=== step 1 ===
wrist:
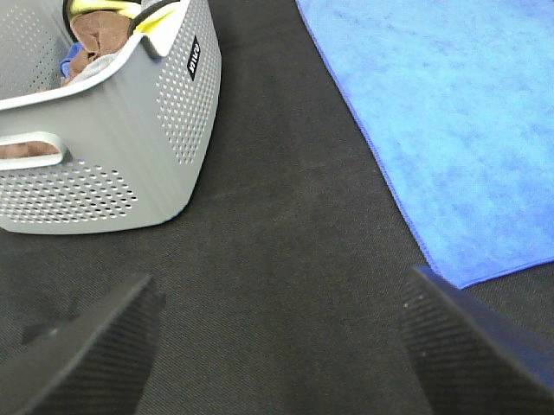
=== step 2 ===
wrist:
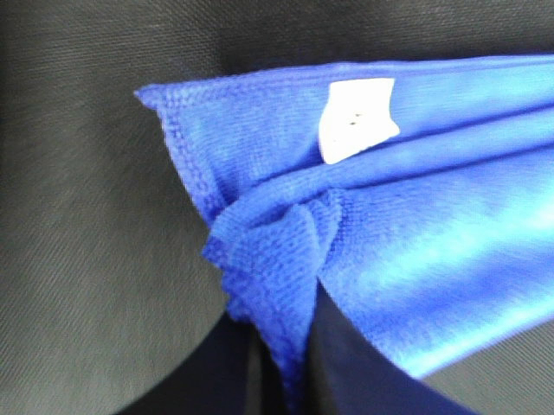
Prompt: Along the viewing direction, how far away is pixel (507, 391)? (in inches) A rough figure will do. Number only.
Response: 9

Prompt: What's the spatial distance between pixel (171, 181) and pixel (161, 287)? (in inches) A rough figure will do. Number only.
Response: 2

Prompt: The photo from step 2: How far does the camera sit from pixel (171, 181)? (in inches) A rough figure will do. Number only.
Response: 8

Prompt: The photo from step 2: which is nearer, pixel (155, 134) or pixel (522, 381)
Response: pixel (155, 134)

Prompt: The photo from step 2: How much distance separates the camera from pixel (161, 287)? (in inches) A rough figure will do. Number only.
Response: 8

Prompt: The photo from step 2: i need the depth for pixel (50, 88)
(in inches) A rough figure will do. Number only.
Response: 7

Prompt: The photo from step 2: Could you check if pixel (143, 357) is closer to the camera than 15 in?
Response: Yes

